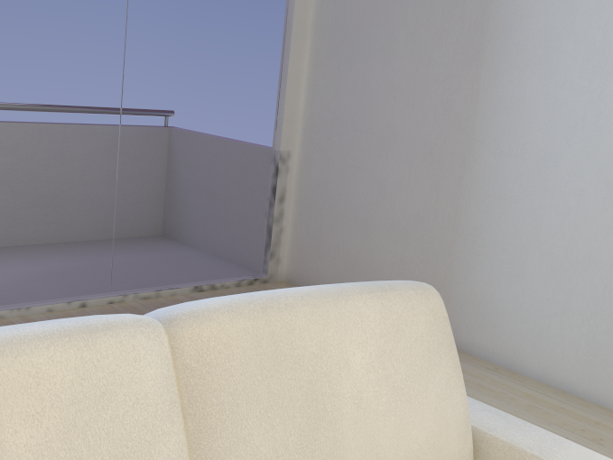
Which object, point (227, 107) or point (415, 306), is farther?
point (227, 107)

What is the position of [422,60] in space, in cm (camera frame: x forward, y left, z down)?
(391, -56, -82)

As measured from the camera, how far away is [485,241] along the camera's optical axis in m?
3.71

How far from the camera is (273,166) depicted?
4.55 m

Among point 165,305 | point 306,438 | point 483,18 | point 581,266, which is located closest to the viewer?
point 306,438

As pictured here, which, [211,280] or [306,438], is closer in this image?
[306,438]

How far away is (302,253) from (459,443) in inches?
122

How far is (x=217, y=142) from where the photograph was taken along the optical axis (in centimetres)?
422

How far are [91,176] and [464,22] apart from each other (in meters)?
1.88

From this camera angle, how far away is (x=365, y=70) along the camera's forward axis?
4.18 m

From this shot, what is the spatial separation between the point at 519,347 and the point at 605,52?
51.4 inches

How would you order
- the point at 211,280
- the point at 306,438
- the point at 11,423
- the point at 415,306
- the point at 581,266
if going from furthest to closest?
the point at 211,280 > the point at 581,266 > the point at 415,306 > the point at 306,438 > the point at 11,423

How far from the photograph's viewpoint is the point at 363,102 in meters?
4.20

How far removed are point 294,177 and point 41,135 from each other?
5.12 ft

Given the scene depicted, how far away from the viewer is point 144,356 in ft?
3.68

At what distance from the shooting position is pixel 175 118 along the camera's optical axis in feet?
13.2

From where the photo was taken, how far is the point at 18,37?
11.1 feet

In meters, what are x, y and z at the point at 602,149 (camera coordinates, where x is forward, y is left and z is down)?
(3.28, -1.19, -0.33)

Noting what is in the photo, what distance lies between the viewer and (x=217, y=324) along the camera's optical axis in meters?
1.22

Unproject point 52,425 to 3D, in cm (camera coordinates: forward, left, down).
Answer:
(100, 32, 25)

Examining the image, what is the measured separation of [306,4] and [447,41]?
3.17 feet

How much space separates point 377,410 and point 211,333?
13.9 inches

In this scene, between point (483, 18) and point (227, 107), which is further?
point (227, 107)
